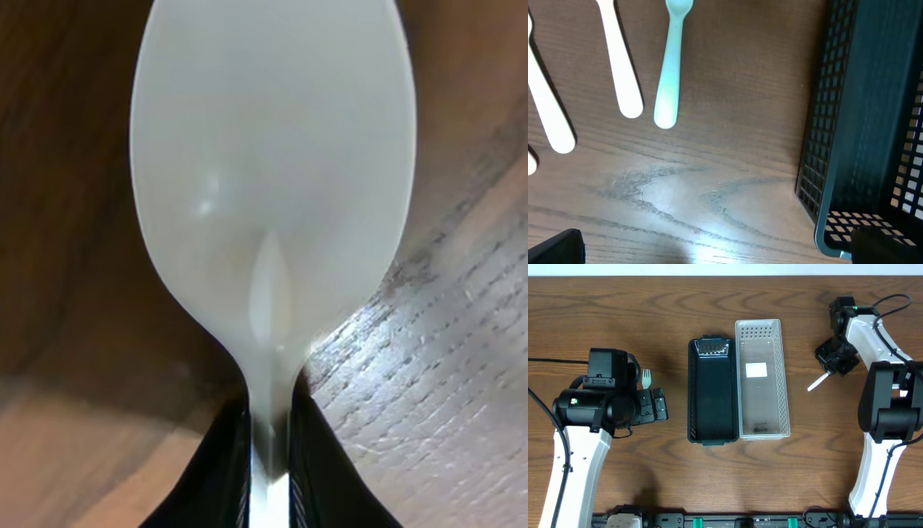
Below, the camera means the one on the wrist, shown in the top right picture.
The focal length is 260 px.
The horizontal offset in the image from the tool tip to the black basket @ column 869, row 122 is 15.7 cm to the right.
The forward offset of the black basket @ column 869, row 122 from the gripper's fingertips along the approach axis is 19.8 cm.
